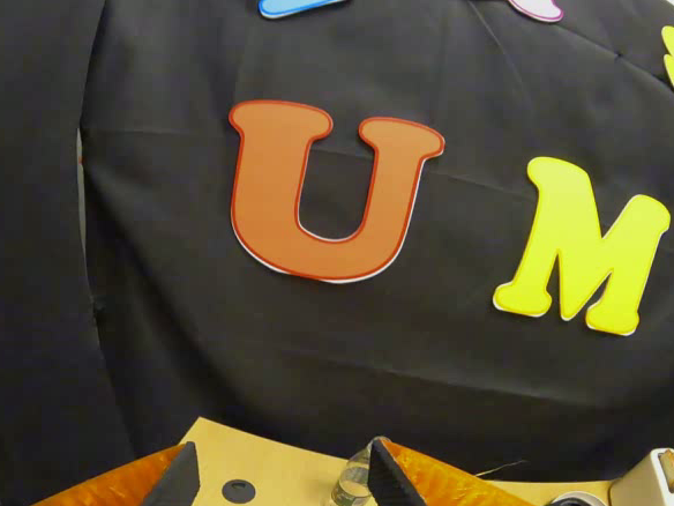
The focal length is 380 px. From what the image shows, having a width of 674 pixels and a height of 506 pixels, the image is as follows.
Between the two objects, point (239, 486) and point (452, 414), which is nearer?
point (239, 486)

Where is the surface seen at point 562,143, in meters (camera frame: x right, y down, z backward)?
(0.366, -0.208, -0.490)

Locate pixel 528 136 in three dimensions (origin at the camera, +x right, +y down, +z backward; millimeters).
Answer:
(301, -212, -497)

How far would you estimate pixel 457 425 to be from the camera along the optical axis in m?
0.597

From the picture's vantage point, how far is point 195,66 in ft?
1.637

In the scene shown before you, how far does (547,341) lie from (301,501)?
51.2 cm

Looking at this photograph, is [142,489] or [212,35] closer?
[142,489]

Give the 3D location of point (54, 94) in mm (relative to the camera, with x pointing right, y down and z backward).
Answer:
(-419, -300, -394)

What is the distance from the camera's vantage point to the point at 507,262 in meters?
0.544

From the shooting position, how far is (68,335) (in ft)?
1.653

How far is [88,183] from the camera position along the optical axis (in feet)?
1.685

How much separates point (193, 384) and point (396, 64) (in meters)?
0.728

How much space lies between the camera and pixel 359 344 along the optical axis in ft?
1.904

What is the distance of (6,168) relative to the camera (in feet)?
1.173

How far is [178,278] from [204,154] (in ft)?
0.785

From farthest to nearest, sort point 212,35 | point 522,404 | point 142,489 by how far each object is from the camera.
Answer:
1. point 522,404
2. point 212,35
3. point 142,489

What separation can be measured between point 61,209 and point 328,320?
0.485 metres

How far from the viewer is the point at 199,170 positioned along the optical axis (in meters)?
0.542

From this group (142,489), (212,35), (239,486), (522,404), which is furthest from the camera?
(522,404)

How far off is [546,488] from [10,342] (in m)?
1.033

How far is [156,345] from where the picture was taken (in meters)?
0.616

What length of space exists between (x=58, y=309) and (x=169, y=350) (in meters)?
0.230

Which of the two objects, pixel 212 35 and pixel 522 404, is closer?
pixel 212 35
